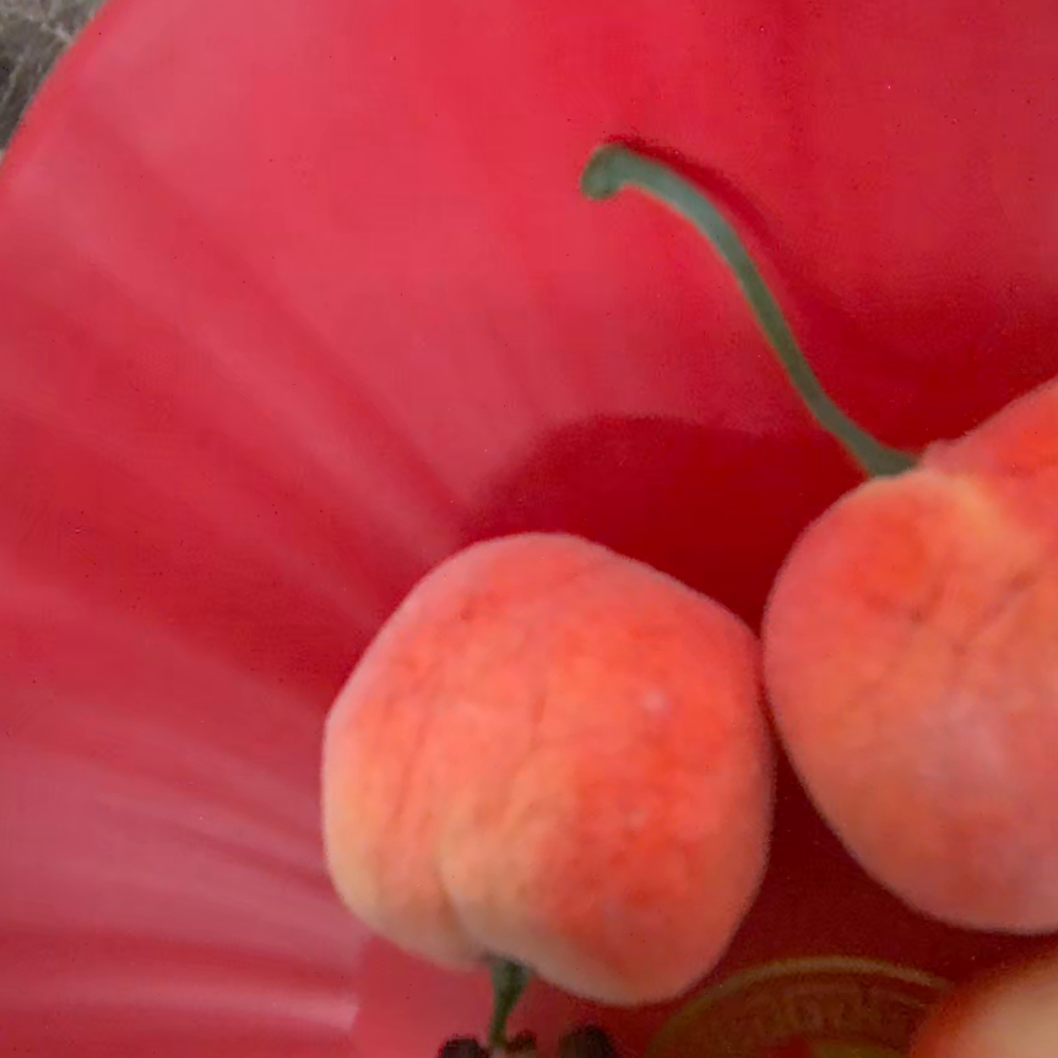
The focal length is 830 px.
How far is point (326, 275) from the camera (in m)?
0.08
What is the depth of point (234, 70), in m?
0.07
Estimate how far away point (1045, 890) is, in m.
0.06
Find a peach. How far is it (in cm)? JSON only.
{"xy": [547, 744], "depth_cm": 6.4}
